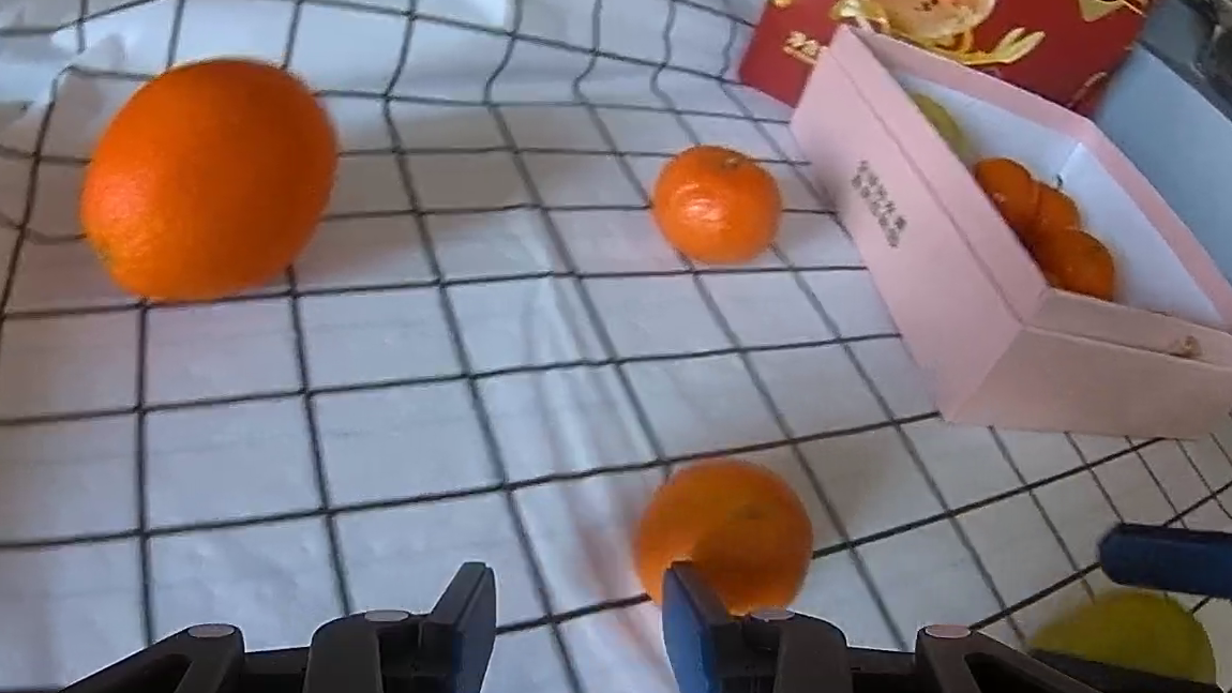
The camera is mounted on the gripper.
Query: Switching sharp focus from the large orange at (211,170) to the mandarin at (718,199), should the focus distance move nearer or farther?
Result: farther
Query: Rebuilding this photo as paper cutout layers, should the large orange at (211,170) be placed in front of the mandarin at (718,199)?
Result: yes
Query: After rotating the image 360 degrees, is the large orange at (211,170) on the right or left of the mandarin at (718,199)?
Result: left
